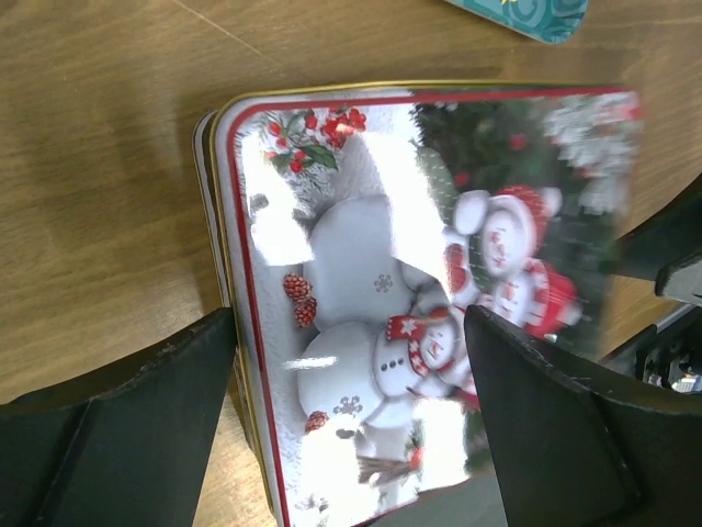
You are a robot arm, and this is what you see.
Query: Along the optical axis, what's the offset from the spot at pixel (622, 446) to the spot at pixel (218, 388)? Reply in plain English.
Result: How much farther the spot at pixel (218, 388) is than the spot at pixel (622, 446) from the camera: 2.7 inches.
Query: How far is the spot at pixel (1, 365) from where the picture was taken? Reply in plain English.
Result: The spot at pixel (1, 365) lies at roughly 6.1 inches from the camera.
Query: From where this photo was taken, how far away is the spot at pixel (431, 453)? Reply in plain English.
Result: In camera coordinates, the spot at pixel (431, 453) has a depth of 7.2 inches.
Query: Can you tell if the spot at pixel (240, 429) is closer to the camera than the spot at pixel (197, 428)? True or false?
Result: False.
Query: how far apart the spot at pixel (1, 365) and the spot at pixel (240, 429)
Reply in plain English.
Result: The real-world distance between the spot at pixel (1, 365) and the spot at pixel (240, 429) is approximately 4.0 inches.
Query: The spot at pixel (31, 163) — depth? Reply in plain English.
Result: In camera coordinates, the spot at pixel (31, 163) has a depth of 5.6 inches.
